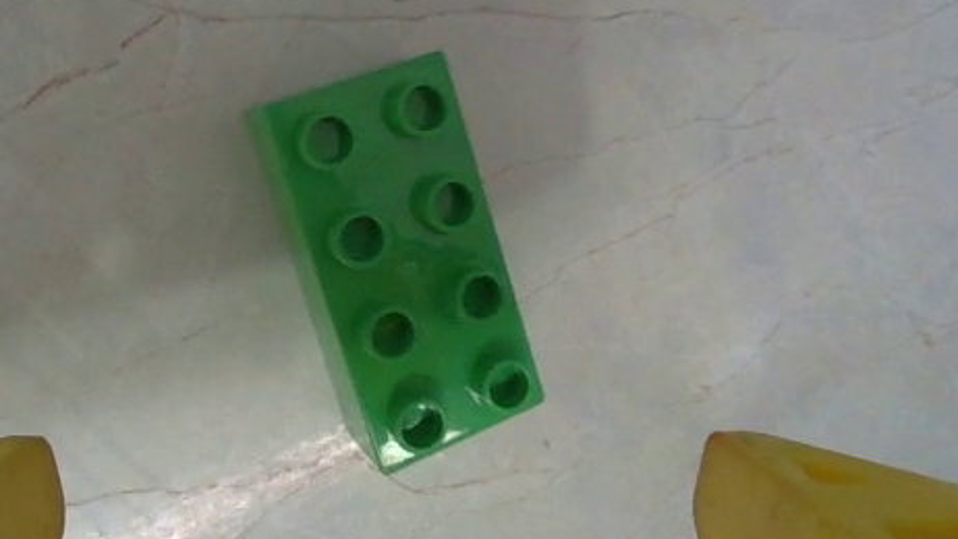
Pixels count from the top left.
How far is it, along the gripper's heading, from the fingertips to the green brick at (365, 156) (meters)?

0.049 m

